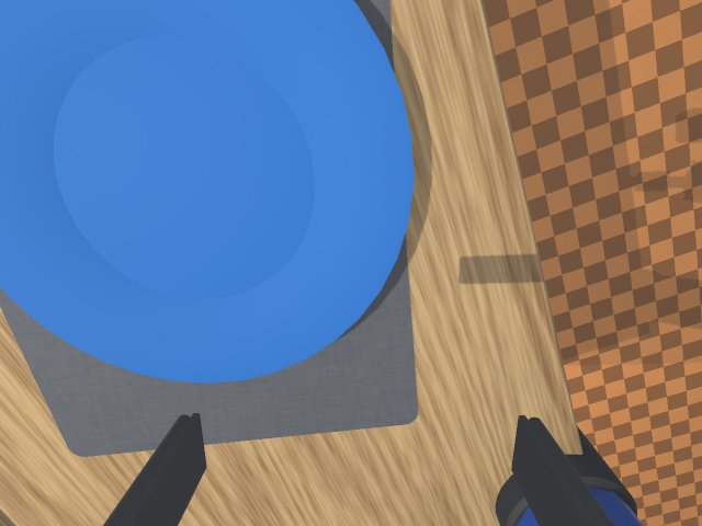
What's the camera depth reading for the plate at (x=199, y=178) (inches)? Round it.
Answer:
7 inches
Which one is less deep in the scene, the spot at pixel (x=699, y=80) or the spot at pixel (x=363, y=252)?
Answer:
the spot at pixel (x=363, y=252)
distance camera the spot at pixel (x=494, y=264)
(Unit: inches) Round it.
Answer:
8 inches
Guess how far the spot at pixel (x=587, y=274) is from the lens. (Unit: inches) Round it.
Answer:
34 inches
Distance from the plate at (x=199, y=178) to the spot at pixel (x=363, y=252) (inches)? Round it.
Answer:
4 inches
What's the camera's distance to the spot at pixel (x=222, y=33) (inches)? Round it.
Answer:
6 inches
